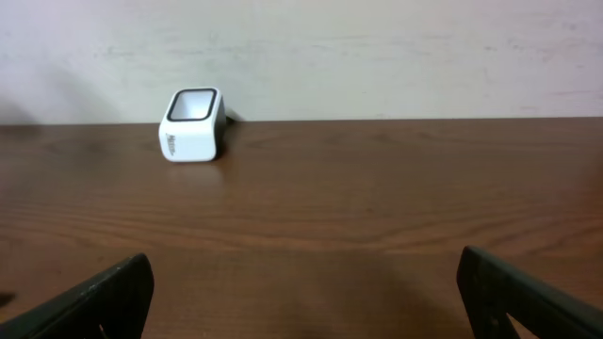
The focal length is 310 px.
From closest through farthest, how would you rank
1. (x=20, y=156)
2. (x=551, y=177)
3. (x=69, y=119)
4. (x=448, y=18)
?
(x=551, y=177) → (x=448, y=18) → (x=20, y=156) → (x=69, y=119)

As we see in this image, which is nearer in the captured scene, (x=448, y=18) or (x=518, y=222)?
(x=518, y=222)

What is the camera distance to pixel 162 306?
0.885ft

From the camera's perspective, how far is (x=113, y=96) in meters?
0.61

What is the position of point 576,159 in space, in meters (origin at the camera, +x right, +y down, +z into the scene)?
(0.399, -0.012, 0.435)

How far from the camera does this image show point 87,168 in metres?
0.49

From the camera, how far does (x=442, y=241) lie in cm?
31.7

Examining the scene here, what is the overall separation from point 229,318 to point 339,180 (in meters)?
0.23

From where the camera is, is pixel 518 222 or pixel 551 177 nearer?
pixel 518 222

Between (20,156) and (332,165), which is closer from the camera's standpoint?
(332,165)

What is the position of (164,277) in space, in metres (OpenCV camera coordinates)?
(-0.131, 0.107, 0.297)

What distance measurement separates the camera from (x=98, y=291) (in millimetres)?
72

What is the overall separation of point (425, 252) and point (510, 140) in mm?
316

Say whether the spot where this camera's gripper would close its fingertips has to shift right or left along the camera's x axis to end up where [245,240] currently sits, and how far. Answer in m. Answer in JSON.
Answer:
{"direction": "left", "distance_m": 0.058}

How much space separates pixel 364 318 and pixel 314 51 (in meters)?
0.44

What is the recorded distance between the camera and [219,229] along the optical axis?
352 millimetres

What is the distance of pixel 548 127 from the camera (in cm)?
52.7

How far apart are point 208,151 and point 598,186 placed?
0.53 meters

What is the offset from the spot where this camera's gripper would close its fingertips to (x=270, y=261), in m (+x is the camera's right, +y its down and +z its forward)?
(-0.028, 0.059, 0.213)

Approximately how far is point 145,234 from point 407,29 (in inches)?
19.50

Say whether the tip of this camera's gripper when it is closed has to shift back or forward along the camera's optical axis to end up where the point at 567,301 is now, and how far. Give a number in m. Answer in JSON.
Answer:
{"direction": "back", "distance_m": 0.033}

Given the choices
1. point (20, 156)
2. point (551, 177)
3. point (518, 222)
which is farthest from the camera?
point (20, 156)

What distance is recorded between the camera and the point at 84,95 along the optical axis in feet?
2.02

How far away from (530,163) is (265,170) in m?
0.38

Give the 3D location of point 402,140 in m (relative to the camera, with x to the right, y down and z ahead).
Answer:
(0.175, -0.046, 0.513)

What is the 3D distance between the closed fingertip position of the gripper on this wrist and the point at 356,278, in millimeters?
209

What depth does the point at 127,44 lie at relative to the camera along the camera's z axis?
0.56m
